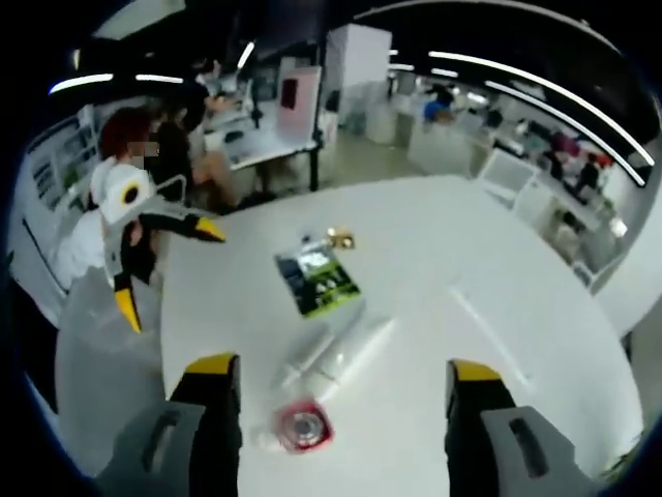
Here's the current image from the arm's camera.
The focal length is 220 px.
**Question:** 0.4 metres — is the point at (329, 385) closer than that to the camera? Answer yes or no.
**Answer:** Yes.

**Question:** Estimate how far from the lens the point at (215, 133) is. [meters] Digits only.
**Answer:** 1.34

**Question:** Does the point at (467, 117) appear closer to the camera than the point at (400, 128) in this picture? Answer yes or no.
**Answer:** Yes.

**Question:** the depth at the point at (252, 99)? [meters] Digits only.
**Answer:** 1.08

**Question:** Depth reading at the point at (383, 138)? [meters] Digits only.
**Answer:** 3.26

